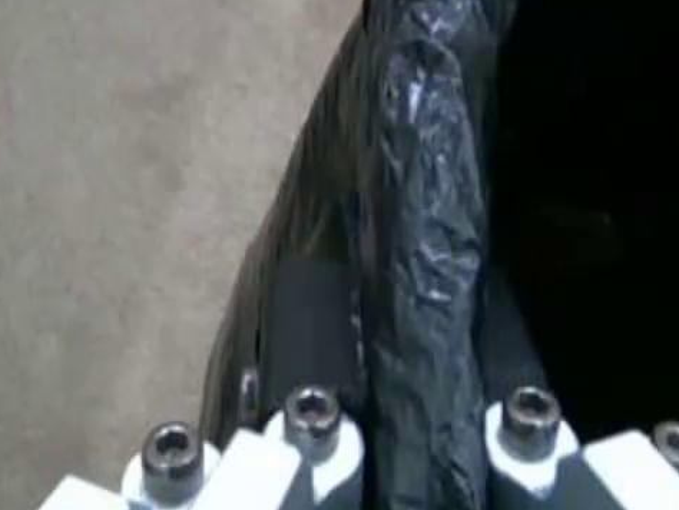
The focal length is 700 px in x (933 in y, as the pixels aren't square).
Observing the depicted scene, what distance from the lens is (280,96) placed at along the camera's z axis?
0.67 m

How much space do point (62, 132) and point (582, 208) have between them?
45.3 cm

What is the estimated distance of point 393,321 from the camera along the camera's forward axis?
0.09 metres

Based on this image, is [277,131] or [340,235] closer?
[340,235]

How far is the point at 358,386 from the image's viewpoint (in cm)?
9.3

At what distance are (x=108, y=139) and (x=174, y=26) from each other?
0.13 m

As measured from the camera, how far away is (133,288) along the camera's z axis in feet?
1.69

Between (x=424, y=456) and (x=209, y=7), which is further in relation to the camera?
(x=209, y=7)

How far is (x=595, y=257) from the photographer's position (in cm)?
23.1

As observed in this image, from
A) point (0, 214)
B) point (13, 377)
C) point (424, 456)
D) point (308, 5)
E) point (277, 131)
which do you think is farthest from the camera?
point (308, 5)

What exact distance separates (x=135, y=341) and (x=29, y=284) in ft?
0.26

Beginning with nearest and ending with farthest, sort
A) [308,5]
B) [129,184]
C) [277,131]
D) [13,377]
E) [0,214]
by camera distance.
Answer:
1. [13,377]
2. [0,214]
3. [129,184]
4. [277,131]
5. [308,5]

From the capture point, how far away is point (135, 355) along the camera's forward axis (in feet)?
1.61

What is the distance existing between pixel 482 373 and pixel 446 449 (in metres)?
0.01

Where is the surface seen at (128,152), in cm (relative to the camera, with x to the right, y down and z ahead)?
(-17.4, -6.4, 57.1)

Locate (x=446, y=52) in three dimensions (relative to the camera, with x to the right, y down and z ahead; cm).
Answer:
(1.6, -2.2, 10.4)

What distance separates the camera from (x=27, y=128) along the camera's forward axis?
21.49 inches

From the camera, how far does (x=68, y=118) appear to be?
0.56 meters

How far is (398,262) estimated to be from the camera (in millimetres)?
93

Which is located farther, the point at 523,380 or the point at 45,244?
the point at 45,244

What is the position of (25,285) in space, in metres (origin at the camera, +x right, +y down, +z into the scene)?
(-0.221, 0.016, 0.484)

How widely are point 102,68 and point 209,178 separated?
12.3 centimetres

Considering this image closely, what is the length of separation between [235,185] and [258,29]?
0.16m
